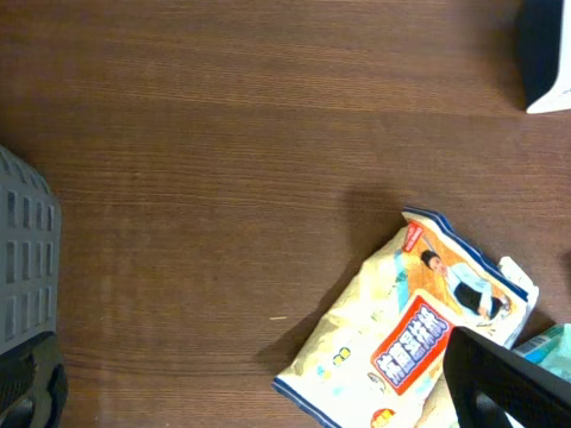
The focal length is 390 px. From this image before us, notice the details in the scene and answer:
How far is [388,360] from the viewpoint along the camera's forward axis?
13.88 inches

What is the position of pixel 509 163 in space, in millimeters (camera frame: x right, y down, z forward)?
(235, -53, 422)

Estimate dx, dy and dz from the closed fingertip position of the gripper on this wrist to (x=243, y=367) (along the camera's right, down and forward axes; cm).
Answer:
(-3.3, 11.4, 27.2)

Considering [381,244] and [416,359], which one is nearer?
[416,359]

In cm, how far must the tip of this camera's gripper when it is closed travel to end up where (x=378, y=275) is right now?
28.2

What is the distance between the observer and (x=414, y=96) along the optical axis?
1.368ft

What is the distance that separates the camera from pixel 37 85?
0.370 meters

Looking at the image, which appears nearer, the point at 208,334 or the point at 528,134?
the point at 208,334

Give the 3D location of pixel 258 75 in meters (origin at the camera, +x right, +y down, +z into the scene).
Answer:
(-0.028, -0.143, 0.399)

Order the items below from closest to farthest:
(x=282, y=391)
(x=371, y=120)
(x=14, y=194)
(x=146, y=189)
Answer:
(x=14, y=194) < (x=282, y=391) < (x=146, y=189) < (x=371, y=120)

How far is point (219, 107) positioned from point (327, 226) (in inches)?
6.42

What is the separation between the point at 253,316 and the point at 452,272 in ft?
0.600

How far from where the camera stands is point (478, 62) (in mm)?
430

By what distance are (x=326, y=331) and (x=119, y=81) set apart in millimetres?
320

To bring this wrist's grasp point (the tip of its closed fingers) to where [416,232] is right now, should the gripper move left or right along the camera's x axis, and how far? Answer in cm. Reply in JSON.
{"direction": "right", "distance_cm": 12.4}

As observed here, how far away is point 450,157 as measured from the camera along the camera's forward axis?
415 millimetres

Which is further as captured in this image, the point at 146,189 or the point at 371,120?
the point at 371,120

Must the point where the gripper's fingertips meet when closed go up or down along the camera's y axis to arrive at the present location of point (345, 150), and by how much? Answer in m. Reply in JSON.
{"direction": "up", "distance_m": 0.099}

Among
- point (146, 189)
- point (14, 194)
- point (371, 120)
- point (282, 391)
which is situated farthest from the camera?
point (371, 120)

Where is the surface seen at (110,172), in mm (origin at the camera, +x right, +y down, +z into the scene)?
(-174, -41, 370)

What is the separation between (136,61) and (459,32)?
34.6cm

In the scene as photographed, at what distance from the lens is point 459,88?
424mm

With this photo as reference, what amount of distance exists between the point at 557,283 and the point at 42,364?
47.2 cm

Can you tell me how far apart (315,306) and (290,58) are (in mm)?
255

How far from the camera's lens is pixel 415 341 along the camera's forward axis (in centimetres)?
35.0

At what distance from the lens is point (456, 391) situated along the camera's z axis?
0.090 meters

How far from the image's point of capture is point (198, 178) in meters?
0.381
